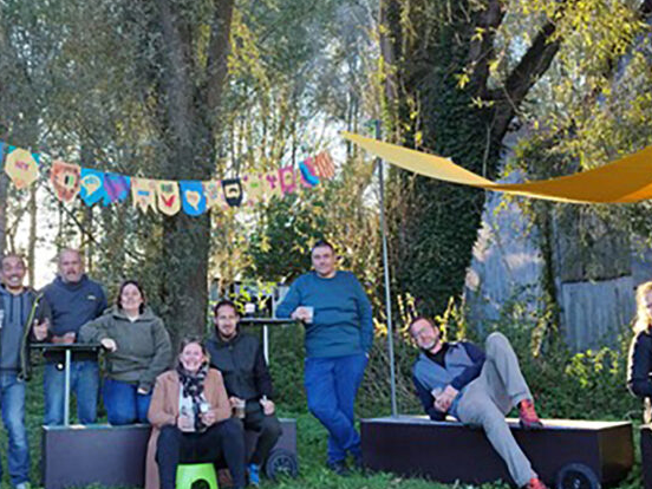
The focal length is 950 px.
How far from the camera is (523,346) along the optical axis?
8175mm

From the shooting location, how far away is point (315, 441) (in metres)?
6.80

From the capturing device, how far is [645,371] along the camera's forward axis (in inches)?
169

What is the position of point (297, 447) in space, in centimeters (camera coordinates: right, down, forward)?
(-19, 129, 604)

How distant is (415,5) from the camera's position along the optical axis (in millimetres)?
8297

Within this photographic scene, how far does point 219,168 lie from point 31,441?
3.03m

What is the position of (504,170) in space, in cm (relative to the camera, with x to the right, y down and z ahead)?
(151, -62, 826)

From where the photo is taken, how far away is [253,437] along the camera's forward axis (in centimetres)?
525

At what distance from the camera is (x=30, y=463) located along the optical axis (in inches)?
221

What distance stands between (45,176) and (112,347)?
196 cm

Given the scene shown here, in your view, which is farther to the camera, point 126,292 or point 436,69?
point 436,69

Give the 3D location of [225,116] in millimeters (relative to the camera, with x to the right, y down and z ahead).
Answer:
(-960, -1212, 9025)

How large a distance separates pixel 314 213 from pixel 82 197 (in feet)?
15.1

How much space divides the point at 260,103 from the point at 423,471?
360 inches

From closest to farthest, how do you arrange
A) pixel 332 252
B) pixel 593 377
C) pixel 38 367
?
pixel 332 252
pixel 593 377
pixel 38 367

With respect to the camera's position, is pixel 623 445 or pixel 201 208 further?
pixel 201 208

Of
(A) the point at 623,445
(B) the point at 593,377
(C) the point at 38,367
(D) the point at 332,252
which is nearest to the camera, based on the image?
(A) the point at 623,445

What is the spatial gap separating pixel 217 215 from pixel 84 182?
531 cm

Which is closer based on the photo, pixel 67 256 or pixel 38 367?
pixel 67 256

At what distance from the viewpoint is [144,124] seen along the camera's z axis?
26.9 feet

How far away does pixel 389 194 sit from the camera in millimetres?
8479

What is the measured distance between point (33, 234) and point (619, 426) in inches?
445

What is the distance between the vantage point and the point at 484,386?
494 cm
